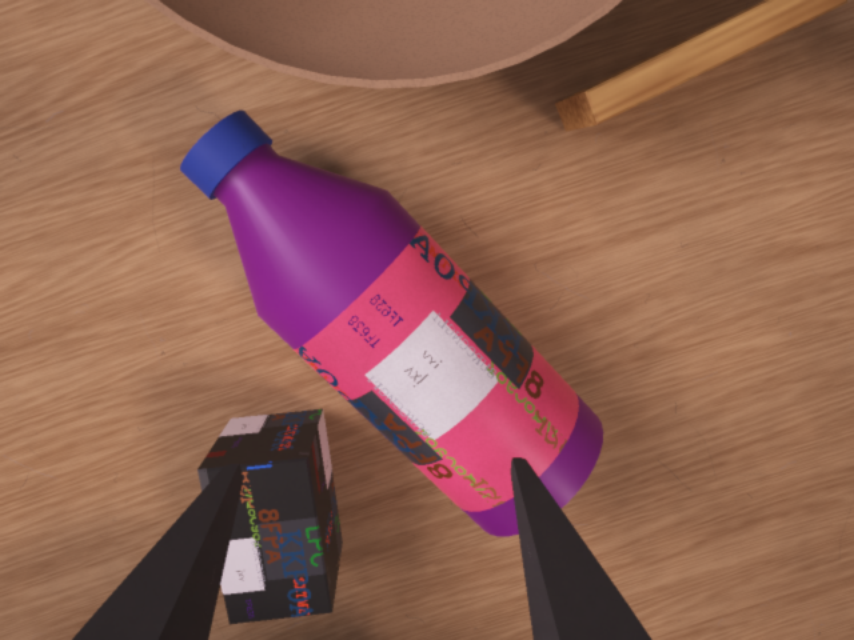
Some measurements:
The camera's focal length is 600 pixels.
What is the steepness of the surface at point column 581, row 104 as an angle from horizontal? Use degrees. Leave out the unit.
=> 90
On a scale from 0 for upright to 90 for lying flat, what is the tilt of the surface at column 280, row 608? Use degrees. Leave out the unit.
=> 90
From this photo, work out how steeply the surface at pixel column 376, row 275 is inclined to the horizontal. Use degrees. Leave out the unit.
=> 23
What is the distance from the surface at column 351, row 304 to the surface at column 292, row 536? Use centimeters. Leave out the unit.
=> 9.8
